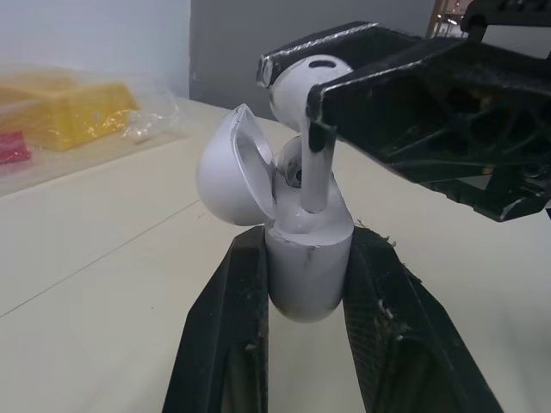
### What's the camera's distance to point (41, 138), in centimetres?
It's roughly 42.9cm from the lens.

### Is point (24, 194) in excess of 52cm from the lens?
No.

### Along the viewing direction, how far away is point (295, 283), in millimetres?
About 75mm from the camera.

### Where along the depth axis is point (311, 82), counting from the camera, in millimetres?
64mm.

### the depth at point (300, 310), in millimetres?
Approximately 79mm.

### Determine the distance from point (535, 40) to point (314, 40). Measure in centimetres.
5.3cm

